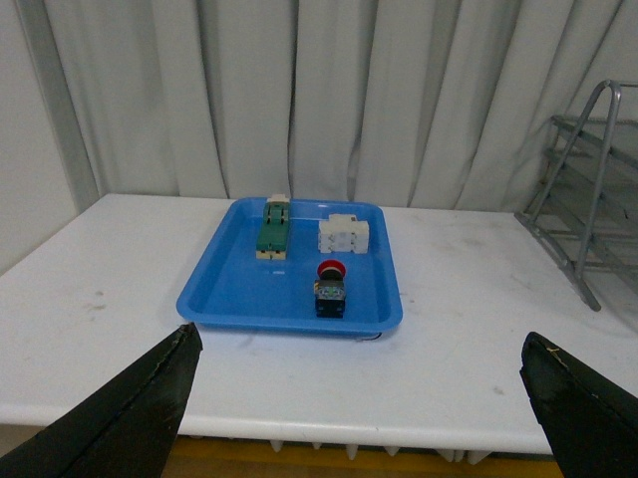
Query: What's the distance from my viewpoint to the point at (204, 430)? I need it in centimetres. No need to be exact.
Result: Estimated at 36 centimetres.
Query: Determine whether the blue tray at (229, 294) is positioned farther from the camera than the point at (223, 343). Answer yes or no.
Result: yes
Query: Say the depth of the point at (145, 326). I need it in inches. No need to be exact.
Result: Somewhere near 18 inches.
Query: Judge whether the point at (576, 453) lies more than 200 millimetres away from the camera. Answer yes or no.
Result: no
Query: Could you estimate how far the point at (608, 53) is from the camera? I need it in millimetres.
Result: It's roughly 586 millimetres from the lens.
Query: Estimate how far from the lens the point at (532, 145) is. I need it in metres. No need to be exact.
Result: I'd estimate 0.67 metres.
